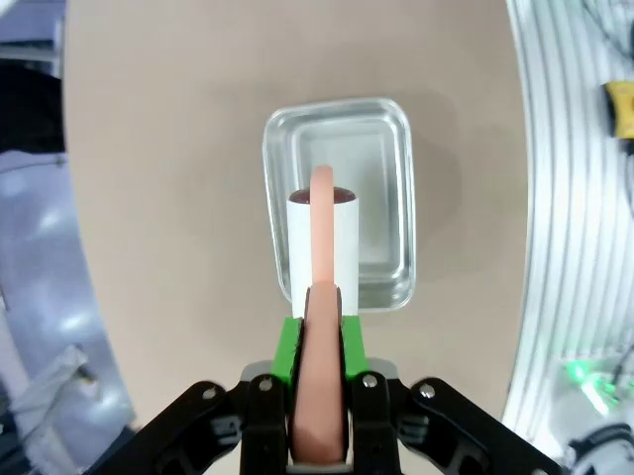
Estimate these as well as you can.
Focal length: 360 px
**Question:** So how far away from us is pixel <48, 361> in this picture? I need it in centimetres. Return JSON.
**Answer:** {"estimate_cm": 204}

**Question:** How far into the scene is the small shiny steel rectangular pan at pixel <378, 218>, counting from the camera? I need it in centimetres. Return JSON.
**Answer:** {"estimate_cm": 35}

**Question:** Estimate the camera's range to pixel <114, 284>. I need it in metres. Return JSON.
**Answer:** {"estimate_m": 0.47}

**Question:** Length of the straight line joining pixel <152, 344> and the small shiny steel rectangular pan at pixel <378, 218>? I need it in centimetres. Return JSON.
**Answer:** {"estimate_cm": 38}

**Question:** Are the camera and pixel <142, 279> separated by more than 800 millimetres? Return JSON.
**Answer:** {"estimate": false}

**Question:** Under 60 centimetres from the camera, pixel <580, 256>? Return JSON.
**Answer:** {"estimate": true}

